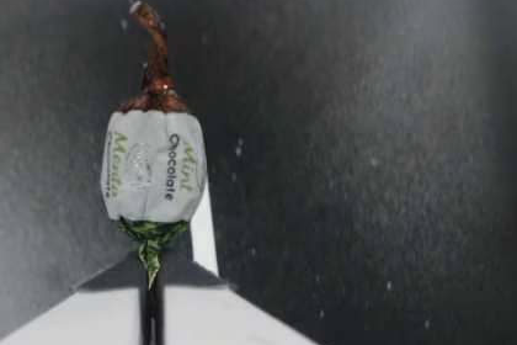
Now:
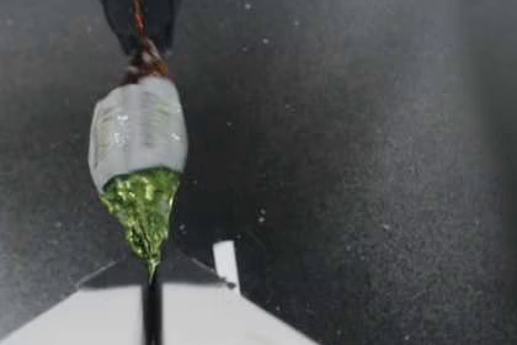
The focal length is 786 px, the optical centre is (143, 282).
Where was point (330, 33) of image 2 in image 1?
out of view
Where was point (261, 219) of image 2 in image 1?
[238, 151]
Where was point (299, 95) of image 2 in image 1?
[284, 6]
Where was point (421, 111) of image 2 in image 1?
[417, 29]
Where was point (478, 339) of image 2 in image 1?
[463, 288]
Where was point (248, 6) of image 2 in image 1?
out of view
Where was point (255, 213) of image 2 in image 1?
[232, 144]
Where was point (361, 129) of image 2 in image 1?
[350, 49]
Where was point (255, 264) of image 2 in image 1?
[230, 201]
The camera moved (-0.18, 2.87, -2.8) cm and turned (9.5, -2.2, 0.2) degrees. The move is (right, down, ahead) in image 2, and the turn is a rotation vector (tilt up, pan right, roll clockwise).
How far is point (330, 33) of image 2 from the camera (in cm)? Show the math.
Same point in image 1: out of view, so can't triangulate
Depth ~ 39.7 cm
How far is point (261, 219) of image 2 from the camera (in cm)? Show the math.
Same point in image 1: (238, 151)
Lens distortion: small
Corrected for the turn = (238, 151) rotated by (-9.5, 2.2, -0.2) degrees = (267, 282)
Disparity in y = 282 - 219 = 63 px
Pixels from centre = 282 - 282 = 0 px
Depth = (focal length * move down - pixels from centre * move ahead) / disparity = (786 * 2.87 - 0 * (-2.8)) / 63 = (2255.82 - 0) / 63 = 2255.82 / 63 = 35.8 cm
